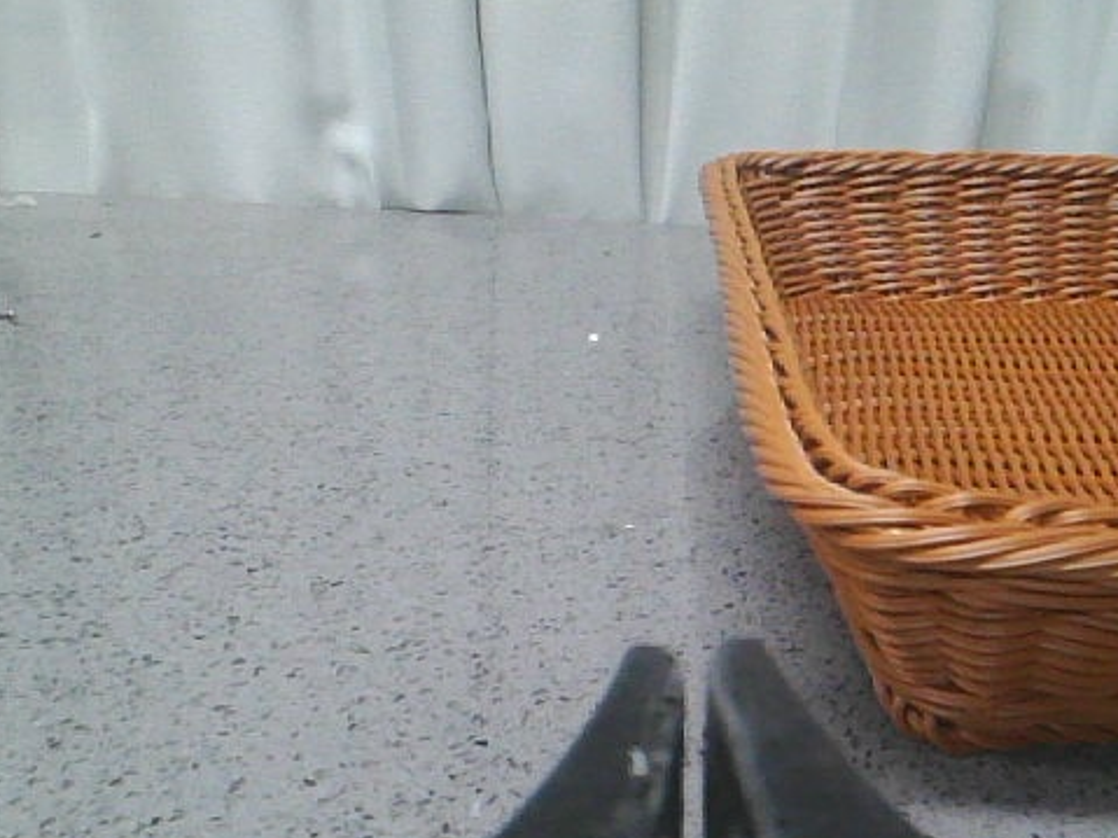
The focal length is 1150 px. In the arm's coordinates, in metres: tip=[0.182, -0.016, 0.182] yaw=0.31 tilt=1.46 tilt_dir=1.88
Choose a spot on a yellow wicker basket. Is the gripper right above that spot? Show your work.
Yellow wicker basket: pixel (1093, 416)
Where the gripper would land: below the image
Error right in the image ≈ 0.140 m
Error up in the image ≈ 0.250 m
Image right, in the arm's axes = (cos(yaw), sin(yaw)) = (cos(0.31), sin(0.31)) = (0.952, 0.305)
Image up, in the arm's axes = (-sin(yaw), cos(yaw)) = (-0.305, 0.952)
Move = error right × image right + error up × image up = 0.140 × (0.952, 0.305) + 0.250 × (-0.305, 0.952) = (0.057, 0.281) m
Goal = tip + move = (0.182, -0.016) + (0.057, 0.281) = (0.239, 0.265) m
Length of the move = √(0.057² + 0.281²) = 0.287 m
Lined up (within 0.02 m)? 0.287 ≥ 0.02, so no
